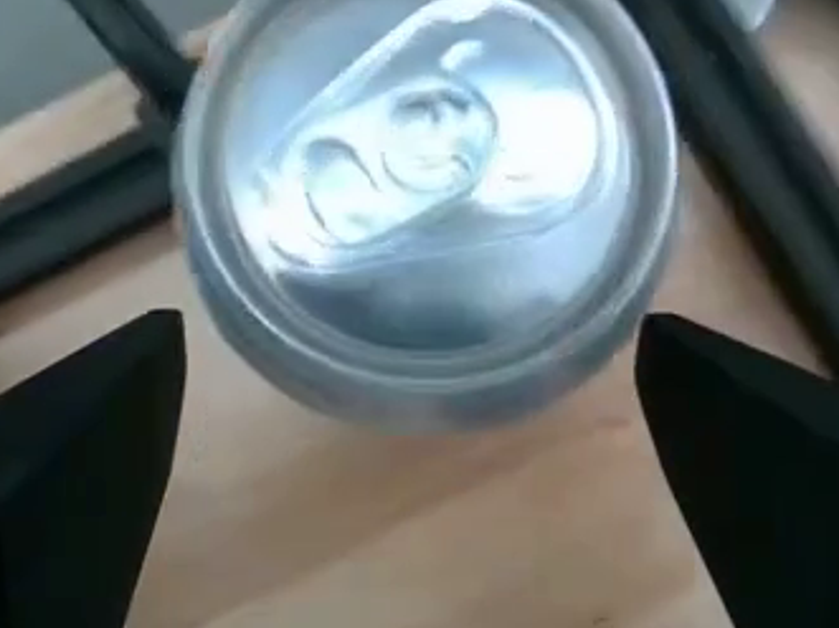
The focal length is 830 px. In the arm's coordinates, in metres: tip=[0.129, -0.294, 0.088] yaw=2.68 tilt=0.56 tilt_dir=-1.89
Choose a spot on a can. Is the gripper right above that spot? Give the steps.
Can: at (427, 150)
Going straight down, the gripper lands at: (417, 347)
Gap right in the picture ≈ 0.001 m
Gap up in the picture ≈ 0.025 m
Picture right, in the arm's axes = (cos(yaw), sin(yaw)) = (cos(2.68), sin(2.68)) = (-0.895, 0.445)
Picture up, in the arm's axes = (-sin(yaw), cos(yaw)) = (-0.445, -0.895)
Move = gap right · picture right + gap up · picture up = 0.001 · (-0.895, 0.445) + 0.025 · (-0.445, -0.895) = (-0.012, -0.022) m
Target = tip + move = (0.129, -0.294) + (-0.012, -0.022) = (0.117, -0.316) m
Distance to move = √((-0.012)² + (-0.022)²) = 0.025 m
Lined up (within 0.02 m)? 0.025 ≥ 0.02, so no
